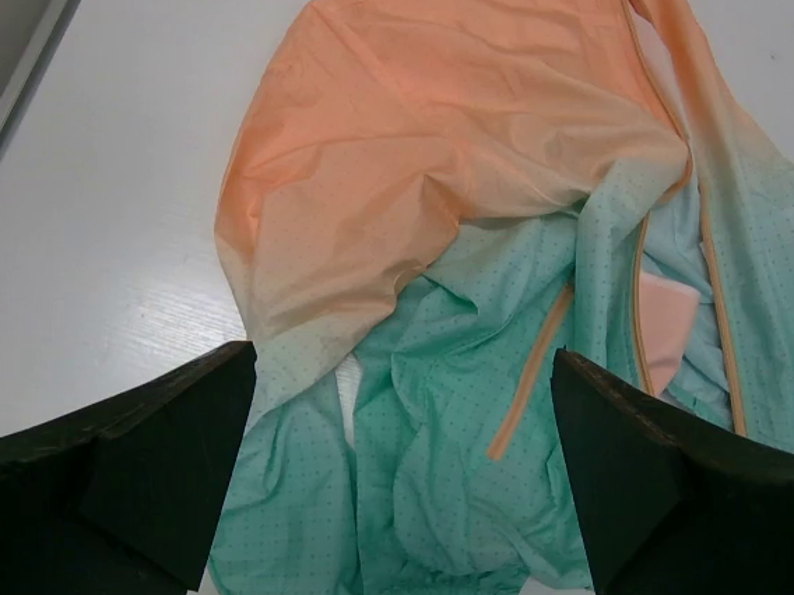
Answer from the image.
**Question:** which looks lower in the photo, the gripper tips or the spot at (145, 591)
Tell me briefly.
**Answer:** The spot at (145, 591) is lower in the photo.

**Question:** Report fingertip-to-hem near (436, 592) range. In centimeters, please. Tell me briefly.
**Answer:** About 25.4 centimetres straight-line.

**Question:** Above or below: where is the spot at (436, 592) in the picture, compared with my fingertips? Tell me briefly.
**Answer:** In the picture, the spot at (436, 592) is below the fingertips.

